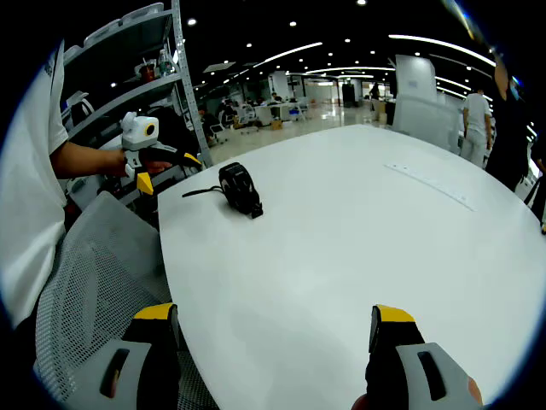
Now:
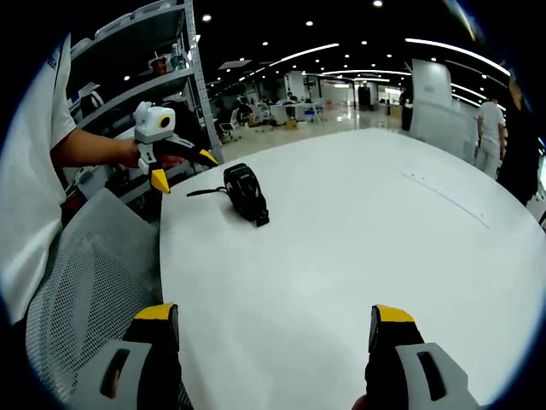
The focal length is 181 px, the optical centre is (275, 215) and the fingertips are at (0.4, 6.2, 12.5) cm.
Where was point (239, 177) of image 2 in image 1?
[234, 174]
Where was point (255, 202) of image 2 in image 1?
[249, 196]
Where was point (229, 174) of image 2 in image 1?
[224, 172]
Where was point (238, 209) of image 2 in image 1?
[234, 204]
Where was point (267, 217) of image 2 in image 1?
[261, 209]
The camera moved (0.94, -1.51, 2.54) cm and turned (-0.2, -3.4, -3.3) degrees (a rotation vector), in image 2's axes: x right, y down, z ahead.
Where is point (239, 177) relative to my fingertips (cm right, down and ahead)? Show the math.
Same point in image 1: (234, 174)
Lens distortion: small
With the camera's turn undone = (234, 174) rotated by (0.2, 3.4, 3.3) degrees = (248, 172)
Shift in x = 248 − 239 = 9 px, too small to triangulate
Depth by eye ≈ 30.2 cm
Right of the camera ≈ -6.2 cm
Down from the camera ≈ -6.6 cm
From the fingertips = (right, down, depth) − fingertips = (-6.2, -6.6, 30.2) − (0.4, 6.2, 12.5) = (-6.6, -12.8, 17.7) cm
If I closed now, would that point be between the fingertips? no
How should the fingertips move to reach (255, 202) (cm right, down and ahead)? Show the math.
Same point in image 1: (249, 196)
Lens distortion: small
With the camera's turn undone = (249, 196) rotated by (0.2, 3.4, 3.3) degrees = (261, 194)
Shift in y = 194 − 202 = -8 px, too small to triangulate
Depth by eye ≈ 30.8 cm
Right of the camera ≈ -3.4 cm
Down from the camera ≈ -2.4 cm
From the fingertips = (right, down, depth) − fingertips = (-3.4, -2.4, 30.8) − (0.4, 6.2, 12.5) = (-3.8, -8.6, 18.3) cm
If I closed now, would that point be between the fingertips? no
